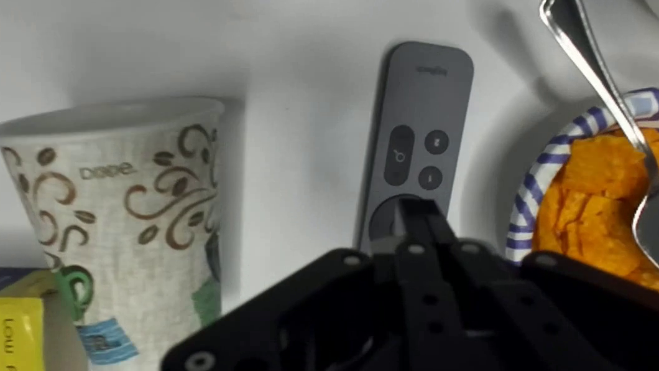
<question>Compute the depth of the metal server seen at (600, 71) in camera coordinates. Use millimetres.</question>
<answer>209</answer>
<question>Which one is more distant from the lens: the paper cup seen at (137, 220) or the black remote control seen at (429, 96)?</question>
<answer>black remote control</answer>
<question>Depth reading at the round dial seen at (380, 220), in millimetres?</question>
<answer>248</answer>
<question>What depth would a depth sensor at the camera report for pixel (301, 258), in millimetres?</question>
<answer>256</answer>
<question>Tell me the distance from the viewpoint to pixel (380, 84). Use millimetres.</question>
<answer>241</answer>
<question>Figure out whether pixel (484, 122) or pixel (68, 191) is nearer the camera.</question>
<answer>pixel (68, 191)</answer>
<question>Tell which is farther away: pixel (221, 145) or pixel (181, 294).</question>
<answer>pixel (221, 145)</answer>
